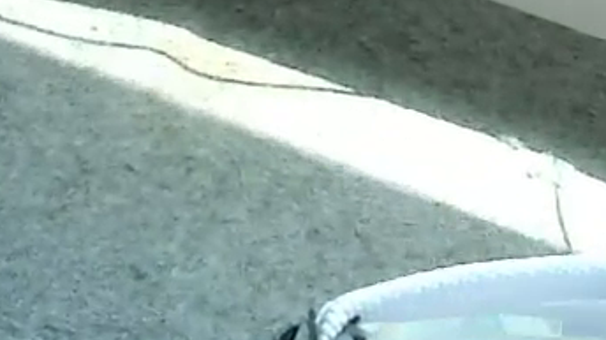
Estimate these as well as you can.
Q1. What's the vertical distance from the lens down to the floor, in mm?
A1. It's 304 mm up.

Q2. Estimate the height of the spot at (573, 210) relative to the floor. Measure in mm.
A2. Its height is 0 mm.

